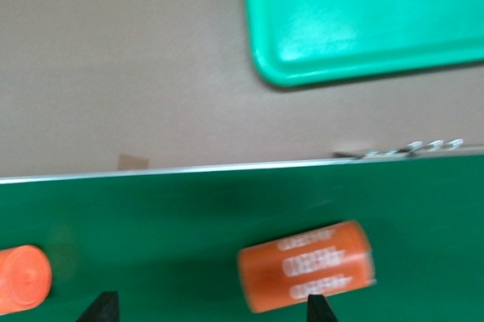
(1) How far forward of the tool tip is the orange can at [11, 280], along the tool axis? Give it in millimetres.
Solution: approx. 55 millimetres
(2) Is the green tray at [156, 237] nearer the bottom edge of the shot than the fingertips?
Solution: no
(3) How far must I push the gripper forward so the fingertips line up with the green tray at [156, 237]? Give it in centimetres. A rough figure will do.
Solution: approx. 8 centimetres
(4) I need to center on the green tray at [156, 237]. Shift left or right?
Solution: left
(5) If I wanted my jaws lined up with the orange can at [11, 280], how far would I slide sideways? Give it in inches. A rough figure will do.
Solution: 6 inches to the left
